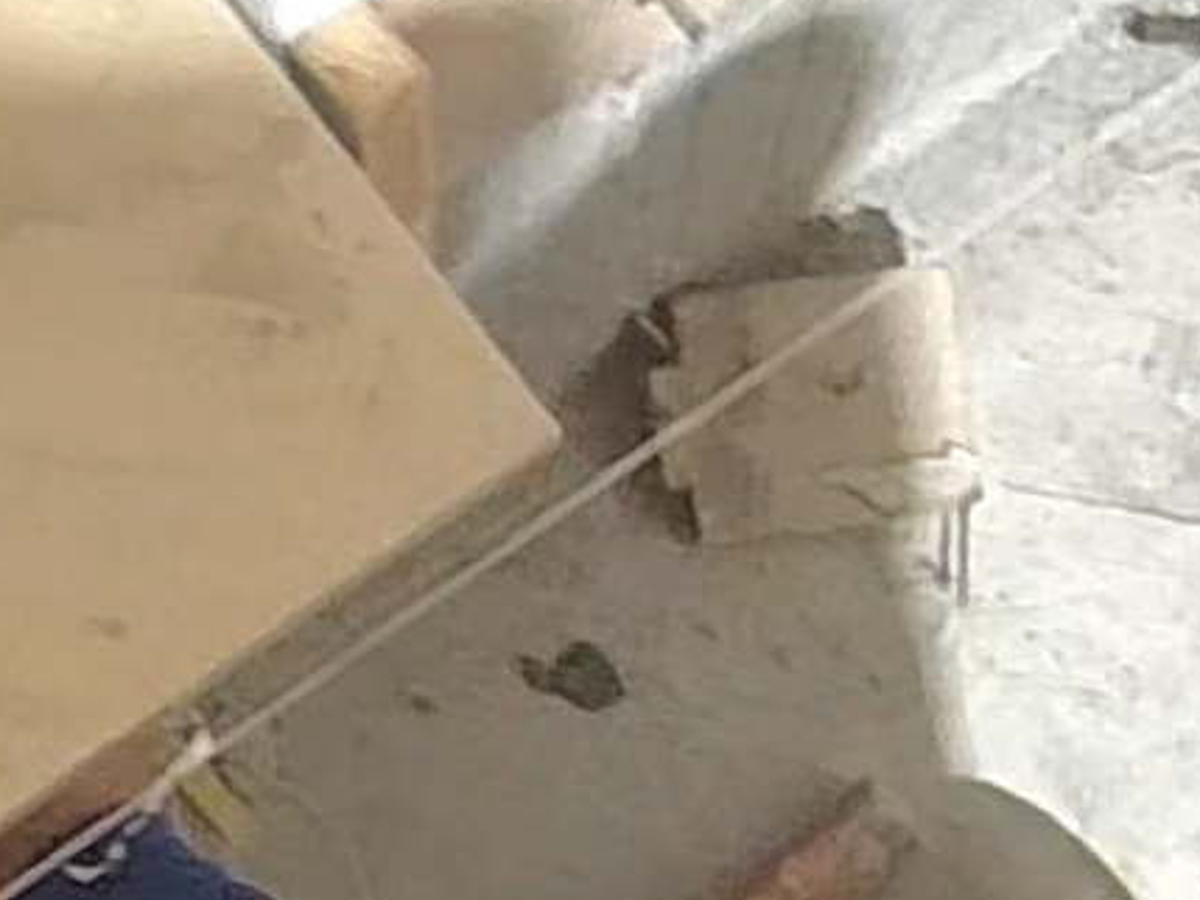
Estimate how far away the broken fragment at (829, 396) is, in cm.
72.6
